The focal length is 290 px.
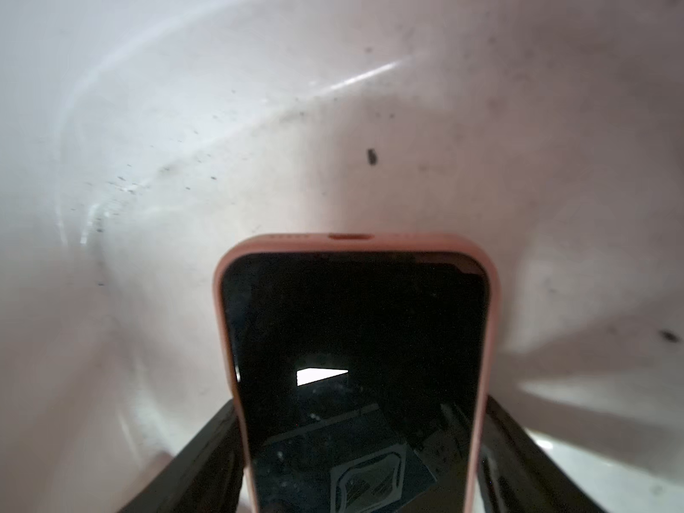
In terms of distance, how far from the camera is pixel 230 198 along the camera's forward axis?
0.117 meters

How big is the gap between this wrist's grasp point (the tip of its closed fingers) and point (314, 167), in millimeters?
80

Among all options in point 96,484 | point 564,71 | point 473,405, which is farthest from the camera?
point 96,484

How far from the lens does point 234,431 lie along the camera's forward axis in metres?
0.084

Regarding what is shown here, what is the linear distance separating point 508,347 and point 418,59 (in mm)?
84

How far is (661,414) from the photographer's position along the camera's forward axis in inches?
2.82

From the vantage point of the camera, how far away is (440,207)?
8.6 centimetres

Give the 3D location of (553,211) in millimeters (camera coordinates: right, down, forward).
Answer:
(55, -11, 72)

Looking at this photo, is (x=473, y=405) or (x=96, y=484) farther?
(x=96, y=484)

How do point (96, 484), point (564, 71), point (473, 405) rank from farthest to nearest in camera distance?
point (96, 484)
point (473, 405)
point (564, 71)

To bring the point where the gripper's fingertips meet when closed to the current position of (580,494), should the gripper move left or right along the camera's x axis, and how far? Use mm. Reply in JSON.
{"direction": "right", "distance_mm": 45}

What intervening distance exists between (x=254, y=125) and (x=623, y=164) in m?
0.104

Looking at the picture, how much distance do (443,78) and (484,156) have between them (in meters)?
0.022

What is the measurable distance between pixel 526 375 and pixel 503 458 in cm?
2.5

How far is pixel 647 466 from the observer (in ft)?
0.248

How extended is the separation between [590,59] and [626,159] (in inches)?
0.88

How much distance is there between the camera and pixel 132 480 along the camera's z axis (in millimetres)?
240

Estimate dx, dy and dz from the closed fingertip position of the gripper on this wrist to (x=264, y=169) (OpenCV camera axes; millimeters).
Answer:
(-33, -79, 11)

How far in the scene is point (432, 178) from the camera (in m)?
0.084

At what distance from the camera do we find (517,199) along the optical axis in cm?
7.6

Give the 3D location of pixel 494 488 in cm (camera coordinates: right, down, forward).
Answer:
(4.3, 6.0, 7.8)

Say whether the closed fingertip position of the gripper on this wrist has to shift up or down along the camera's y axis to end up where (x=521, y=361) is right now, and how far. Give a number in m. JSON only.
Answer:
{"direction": "up", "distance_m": 0.020}

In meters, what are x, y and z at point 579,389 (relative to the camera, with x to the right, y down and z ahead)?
(0.069, 0.036, 0.080)

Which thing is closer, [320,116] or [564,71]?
[564,71]

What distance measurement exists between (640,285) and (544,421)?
0.047 metres

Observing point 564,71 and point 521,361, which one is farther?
point 521,361

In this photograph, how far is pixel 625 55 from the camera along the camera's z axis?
2.25 inches
